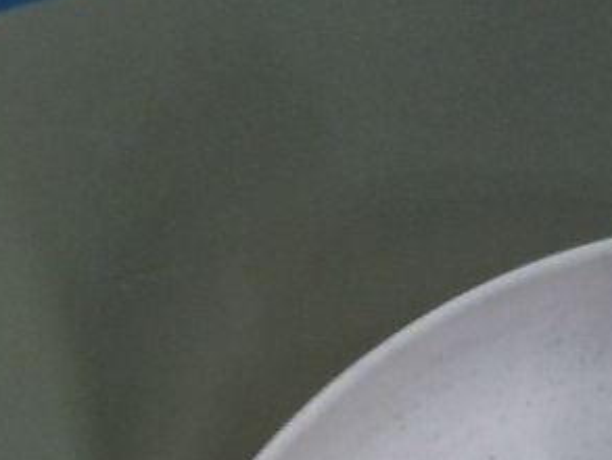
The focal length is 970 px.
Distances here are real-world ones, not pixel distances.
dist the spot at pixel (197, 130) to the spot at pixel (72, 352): 5 cm
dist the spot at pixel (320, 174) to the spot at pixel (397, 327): 3 cm
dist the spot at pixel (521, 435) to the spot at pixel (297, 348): 4 cm
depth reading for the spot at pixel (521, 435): 19 cm
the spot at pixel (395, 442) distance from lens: 18 cm
